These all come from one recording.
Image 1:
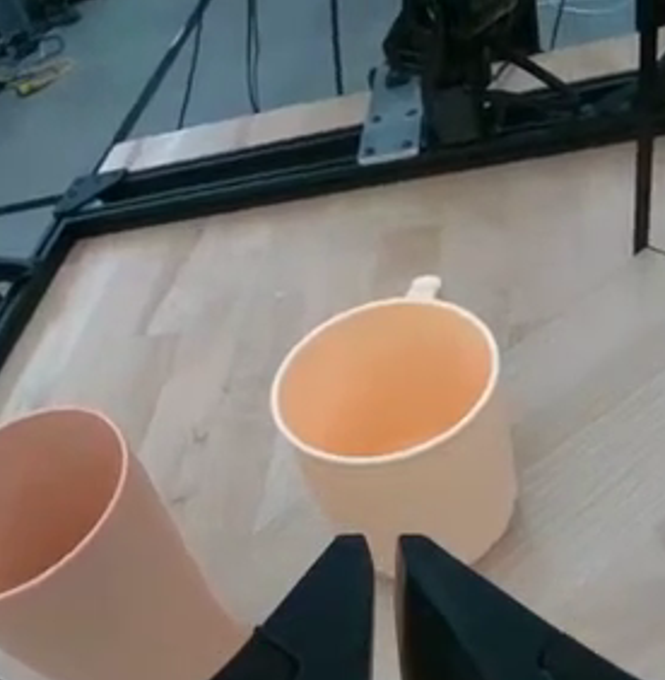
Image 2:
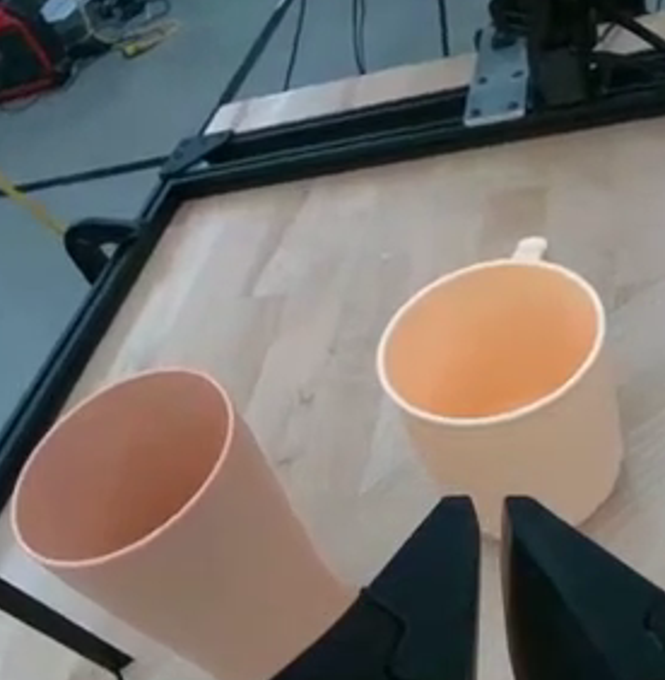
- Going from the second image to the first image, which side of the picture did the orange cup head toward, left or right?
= left
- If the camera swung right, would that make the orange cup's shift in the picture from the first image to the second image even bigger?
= no
